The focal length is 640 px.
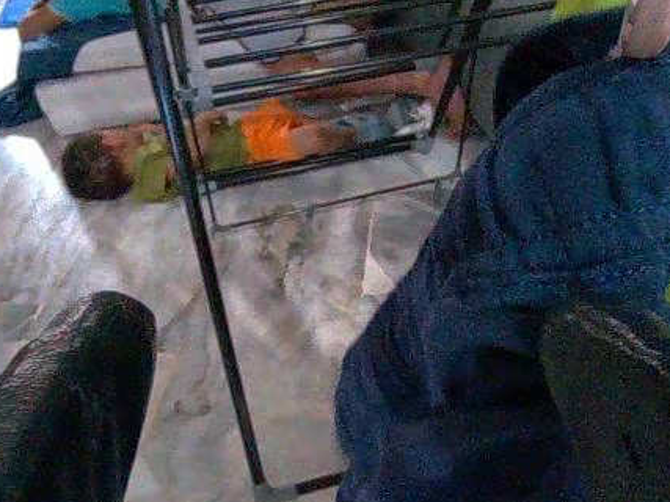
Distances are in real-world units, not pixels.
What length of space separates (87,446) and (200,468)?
836mm

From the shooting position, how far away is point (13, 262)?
3.762 feet

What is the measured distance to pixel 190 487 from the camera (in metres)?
0.825

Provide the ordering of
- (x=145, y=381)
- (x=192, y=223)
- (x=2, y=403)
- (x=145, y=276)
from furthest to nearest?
(x=145, y=276) → (x=192, y=223) → (x=145, y=381) → (x=2, y=403)

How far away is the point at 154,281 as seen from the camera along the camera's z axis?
1092mm

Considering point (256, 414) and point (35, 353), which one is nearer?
point (35, 353)

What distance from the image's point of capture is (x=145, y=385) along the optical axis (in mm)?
94

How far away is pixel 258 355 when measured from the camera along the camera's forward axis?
0.967 metres

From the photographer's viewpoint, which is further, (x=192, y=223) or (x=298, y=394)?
(x=298, y=394)

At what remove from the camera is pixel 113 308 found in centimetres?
8.9

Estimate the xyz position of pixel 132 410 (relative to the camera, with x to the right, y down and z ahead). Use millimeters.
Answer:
(-28, 22, 87)

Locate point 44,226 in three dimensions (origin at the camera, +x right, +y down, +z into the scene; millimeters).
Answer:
(-562, -47, 1215)

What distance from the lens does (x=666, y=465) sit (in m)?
0.069

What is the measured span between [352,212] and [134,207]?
427 mm

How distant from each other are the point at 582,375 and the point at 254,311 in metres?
0.959

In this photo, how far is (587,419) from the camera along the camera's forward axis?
86 millimetres

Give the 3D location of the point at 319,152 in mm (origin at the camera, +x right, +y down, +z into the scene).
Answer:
(-31, -185, 1225)

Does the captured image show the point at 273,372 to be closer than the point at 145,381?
No

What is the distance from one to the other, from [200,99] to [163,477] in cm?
50.7

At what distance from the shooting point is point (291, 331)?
99.7 cm

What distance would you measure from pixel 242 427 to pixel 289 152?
2.035ft

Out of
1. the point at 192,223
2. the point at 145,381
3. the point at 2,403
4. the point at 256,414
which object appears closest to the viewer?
the point at 2,403

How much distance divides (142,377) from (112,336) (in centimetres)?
1.1
